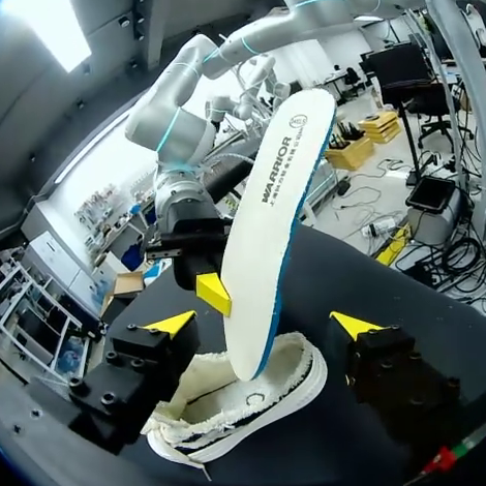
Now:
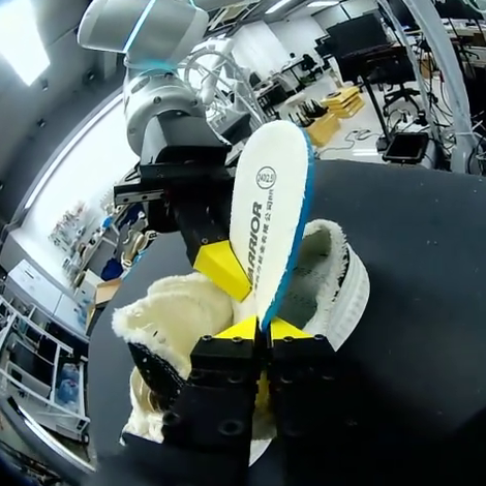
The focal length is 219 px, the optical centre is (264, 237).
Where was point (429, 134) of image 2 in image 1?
[456, 183]
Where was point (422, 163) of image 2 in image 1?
[443, 215]
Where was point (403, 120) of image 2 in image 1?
[434, 162]
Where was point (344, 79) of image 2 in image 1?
[385, 101]
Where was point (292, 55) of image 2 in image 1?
[336, 67]
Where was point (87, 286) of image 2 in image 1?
[106, 268]
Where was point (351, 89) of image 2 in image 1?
[389, 114]
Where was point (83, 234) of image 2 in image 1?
[109, 216]
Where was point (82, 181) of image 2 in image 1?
[115, 166]
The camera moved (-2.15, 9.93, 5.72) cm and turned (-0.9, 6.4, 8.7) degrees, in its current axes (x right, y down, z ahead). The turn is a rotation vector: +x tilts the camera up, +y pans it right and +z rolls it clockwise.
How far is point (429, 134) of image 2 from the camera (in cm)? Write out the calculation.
In image 1: (456, 183)
Lens distortion: too large to triangulate
Depth ~ 75.5 cm
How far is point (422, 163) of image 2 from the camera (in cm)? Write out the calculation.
In image 1: (443, 215)
Lens distortion: too large to triangulate
Depth ~ 71.4 cm
